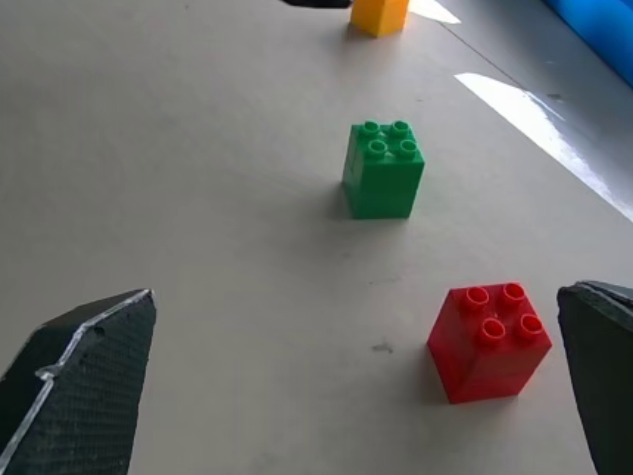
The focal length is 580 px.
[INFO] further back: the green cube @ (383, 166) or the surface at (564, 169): The surface at (564, 169).
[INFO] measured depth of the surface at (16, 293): 0.243 metres.
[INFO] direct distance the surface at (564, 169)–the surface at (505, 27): 0.182 metres.
